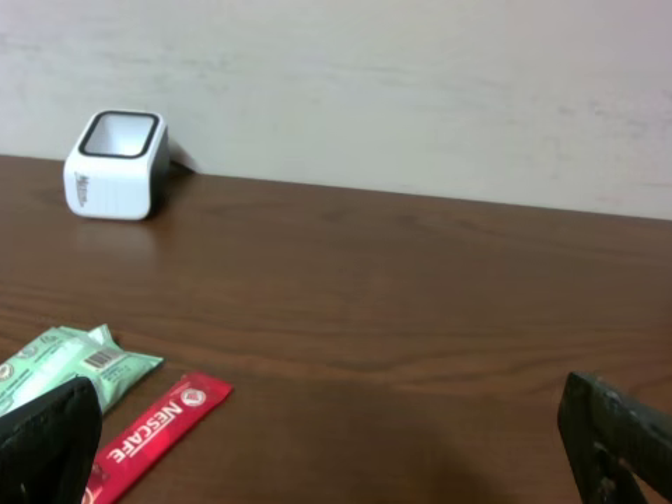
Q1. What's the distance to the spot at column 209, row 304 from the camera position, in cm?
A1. About 37.8cm from the camera.

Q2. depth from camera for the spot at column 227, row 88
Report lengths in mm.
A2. Approximately 542mm.

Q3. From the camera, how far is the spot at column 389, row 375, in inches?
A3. That's 13.1in.

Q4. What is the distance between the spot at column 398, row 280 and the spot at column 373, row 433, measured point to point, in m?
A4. 0.177m or so.

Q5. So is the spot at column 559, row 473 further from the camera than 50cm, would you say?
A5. no

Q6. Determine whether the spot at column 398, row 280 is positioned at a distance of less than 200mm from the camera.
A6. no

